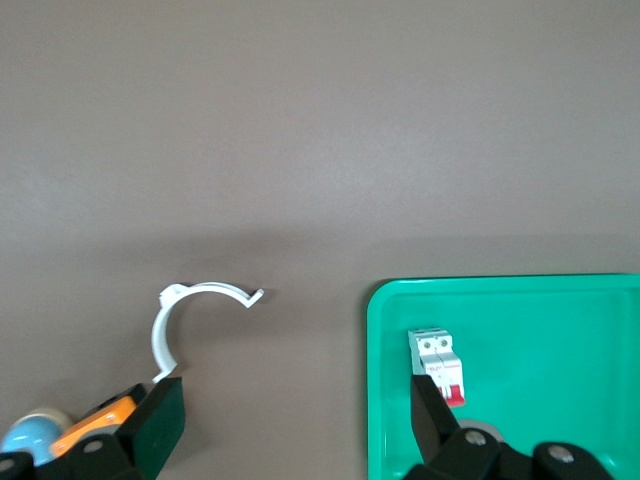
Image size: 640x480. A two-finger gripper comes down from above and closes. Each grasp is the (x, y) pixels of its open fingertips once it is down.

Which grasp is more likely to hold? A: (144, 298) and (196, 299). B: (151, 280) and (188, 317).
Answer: B

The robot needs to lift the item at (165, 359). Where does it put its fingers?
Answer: [[168, 275], [193, 304]]

